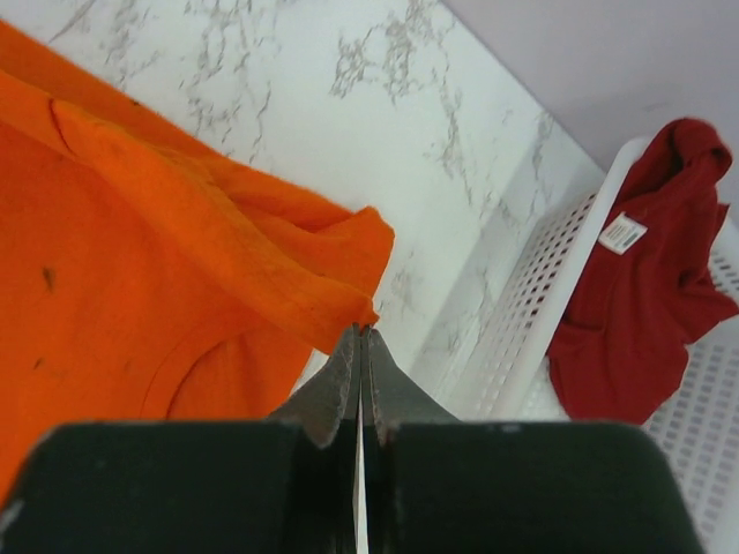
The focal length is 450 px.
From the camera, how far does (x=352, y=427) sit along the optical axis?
0.076 meters

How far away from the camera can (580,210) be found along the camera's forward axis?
33.9cm

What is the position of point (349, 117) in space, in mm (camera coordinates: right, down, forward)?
(-14, -123, 344)

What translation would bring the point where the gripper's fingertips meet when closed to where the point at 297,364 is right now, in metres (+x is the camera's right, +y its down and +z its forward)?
(-0.046, 0.038, 0.161)

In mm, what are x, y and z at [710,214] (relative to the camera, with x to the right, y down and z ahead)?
(246, -46, 320)

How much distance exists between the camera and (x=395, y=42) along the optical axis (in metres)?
0.365

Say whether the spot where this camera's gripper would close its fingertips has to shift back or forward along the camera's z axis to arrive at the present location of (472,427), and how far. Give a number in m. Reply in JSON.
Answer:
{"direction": "back", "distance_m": 0.115}

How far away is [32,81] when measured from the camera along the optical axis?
25.5 cm

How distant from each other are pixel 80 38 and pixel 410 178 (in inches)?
9.39

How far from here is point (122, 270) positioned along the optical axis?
0.902 feet

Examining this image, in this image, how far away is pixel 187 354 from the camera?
285 millimetres

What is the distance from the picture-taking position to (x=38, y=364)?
25.6 centimetres

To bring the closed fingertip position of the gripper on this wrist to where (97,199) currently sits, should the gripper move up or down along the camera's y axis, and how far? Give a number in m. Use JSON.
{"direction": "up", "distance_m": 0.069}

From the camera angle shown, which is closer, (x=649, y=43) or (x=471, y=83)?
(x=649, y=43)

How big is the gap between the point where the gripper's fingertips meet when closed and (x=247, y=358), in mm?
172

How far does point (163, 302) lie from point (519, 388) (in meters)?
0.222

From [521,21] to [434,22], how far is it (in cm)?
7.1

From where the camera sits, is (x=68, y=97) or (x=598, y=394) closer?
(x=68, y=97)

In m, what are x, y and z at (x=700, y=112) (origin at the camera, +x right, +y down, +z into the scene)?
(0.263, -0.131, 0.352)

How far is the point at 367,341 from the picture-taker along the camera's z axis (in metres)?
0.134

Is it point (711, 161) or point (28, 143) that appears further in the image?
point (711, 161)

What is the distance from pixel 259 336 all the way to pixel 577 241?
8.61 inches

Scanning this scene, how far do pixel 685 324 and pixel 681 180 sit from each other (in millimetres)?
178

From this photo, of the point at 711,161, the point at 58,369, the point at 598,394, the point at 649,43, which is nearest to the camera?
the point at 58,369

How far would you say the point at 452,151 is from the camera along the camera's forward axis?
0.381 m

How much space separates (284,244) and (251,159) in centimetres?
7.0

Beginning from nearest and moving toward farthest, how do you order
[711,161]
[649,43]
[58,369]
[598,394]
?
[58,369] → [711,161] → [649,43] → [598,394]
